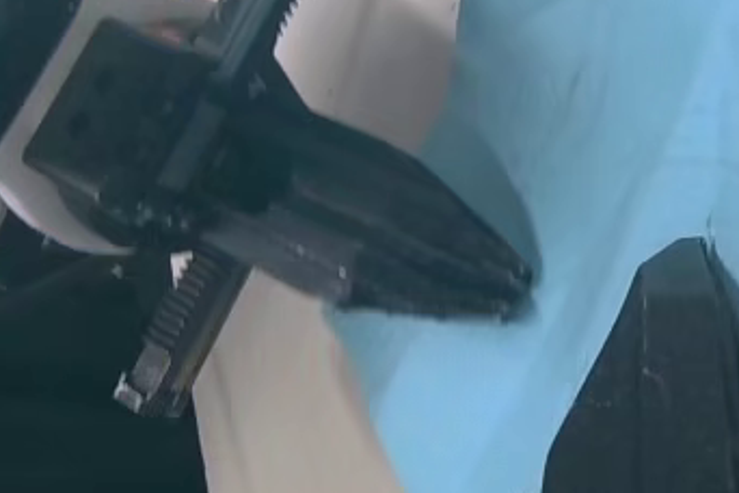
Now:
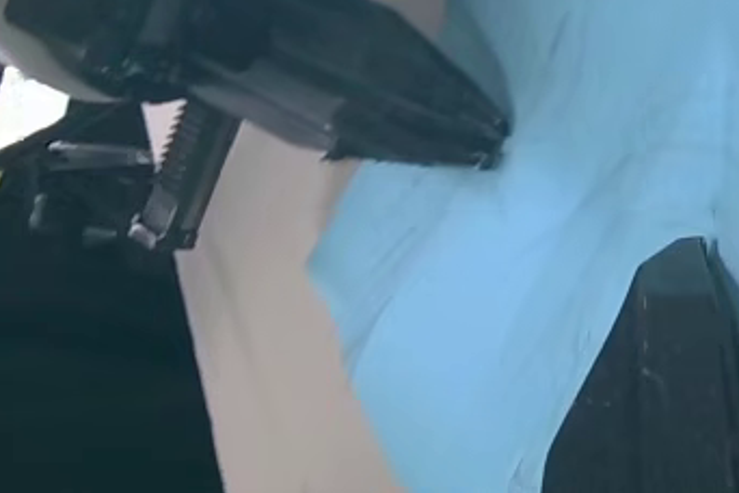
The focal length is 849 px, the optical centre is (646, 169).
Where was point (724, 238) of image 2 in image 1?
on the gripper
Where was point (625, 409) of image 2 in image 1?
on the gripper
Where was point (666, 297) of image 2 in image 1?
on the gripper
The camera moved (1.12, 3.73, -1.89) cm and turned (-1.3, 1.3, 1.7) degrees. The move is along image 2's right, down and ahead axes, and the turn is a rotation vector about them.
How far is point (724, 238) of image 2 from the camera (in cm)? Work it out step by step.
Same point in image 1: it moves with the camera, so can't triangulate
Estimated depth ≈ 8.3 cm
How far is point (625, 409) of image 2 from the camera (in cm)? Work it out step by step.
Same point in image 1: it moves with the camera, so can't triangulate
Estimated depth ≈ 6.6 cm
